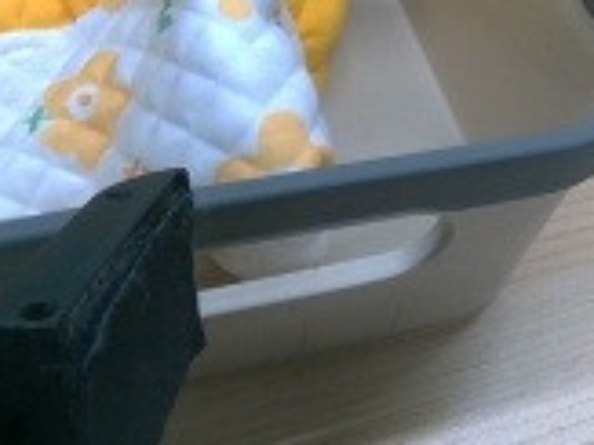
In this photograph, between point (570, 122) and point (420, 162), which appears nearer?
point (420, 162)

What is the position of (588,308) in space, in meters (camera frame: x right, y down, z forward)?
(0.086, 0.025, 0.227)

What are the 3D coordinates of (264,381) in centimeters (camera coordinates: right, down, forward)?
(-0.8, 4.1, 21.1)

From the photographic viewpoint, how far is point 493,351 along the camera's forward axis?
218 millimetres

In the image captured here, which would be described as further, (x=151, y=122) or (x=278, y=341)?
(x=278, y=341)

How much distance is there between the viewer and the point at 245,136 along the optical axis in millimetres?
158

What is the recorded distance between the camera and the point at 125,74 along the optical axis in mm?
198

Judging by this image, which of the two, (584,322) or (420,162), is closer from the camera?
(420,162)

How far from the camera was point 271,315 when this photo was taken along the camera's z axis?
173mm

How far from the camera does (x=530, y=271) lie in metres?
0.232

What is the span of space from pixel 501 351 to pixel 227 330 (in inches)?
3.33

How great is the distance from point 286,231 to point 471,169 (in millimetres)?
35

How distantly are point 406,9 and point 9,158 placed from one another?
0.494 ft

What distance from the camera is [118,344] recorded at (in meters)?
0.079

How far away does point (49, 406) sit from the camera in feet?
0.231

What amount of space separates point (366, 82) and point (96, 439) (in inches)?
8.25

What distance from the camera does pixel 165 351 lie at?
0.093 metres
